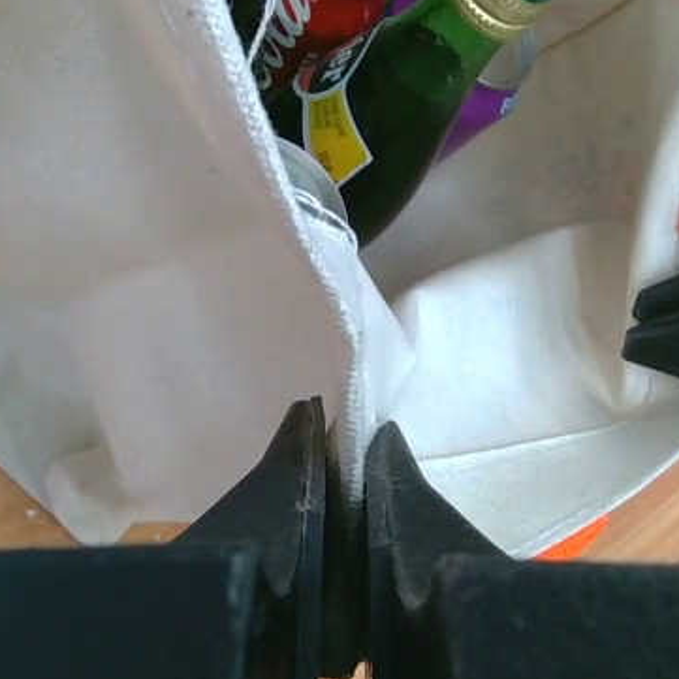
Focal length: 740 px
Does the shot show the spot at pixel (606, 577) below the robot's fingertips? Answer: Yes.
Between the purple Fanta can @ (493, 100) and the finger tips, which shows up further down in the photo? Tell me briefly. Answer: In the photo, the finger tips appear further down.
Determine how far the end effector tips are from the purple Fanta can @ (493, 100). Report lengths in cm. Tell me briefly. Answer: Distance from the claw tips to the purple Fanta can @ (493, 100) is estimated at 19.5 centimeters.
